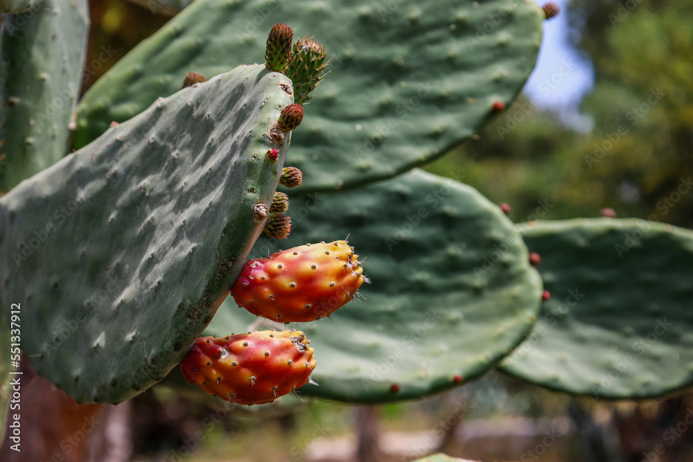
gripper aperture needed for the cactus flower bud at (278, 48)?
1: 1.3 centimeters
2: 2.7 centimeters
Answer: 1
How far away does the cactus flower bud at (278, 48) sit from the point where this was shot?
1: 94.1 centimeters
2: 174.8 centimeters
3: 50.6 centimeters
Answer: 3
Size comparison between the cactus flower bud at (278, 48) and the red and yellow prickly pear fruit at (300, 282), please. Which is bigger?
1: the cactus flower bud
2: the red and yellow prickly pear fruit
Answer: 2
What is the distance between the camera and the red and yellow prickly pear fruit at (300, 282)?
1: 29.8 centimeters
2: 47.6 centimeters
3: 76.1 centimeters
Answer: 2
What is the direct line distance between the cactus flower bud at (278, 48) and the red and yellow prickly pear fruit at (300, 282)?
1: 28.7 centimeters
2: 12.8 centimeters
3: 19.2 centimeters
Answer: 2
